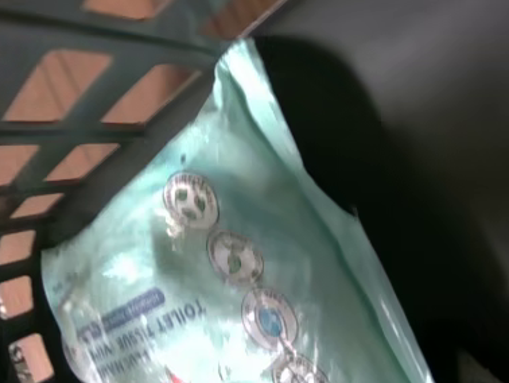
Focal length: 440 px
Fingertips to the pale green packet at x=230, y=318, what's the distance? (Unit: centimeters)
roughly 0.8 centimeters

